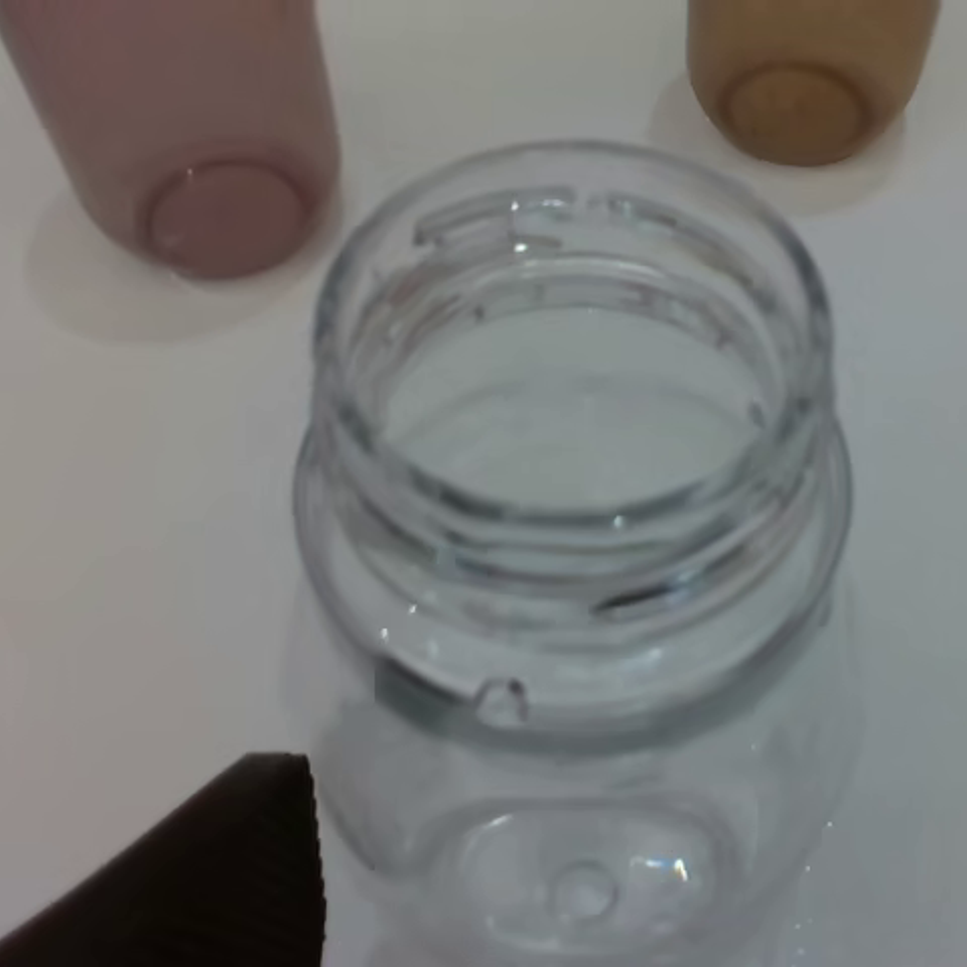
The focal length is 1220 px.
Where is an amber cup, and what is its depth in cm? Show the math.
Location: (804, 71)
Endpoints: (692, 82), (917, 82)
Size in the image = 917 − 692 = 225 px
Real size ≈ 6.0 cm
Distance from the camera = focal length × real size / size in the image = 1220 × 6.0 / 225 = 32.5 cm
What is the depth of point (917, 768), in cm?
23.9
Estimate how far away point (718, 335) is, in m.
0.298
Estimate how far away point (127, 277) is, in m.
0.308
